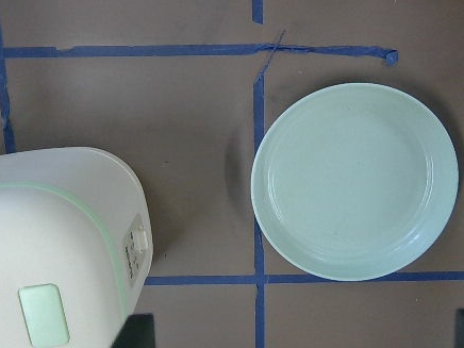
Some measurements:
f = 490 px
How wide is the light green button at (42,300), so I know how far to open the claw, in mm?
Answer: 26 mm.
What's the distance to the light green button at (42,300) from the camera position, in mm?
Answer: 320 mm.
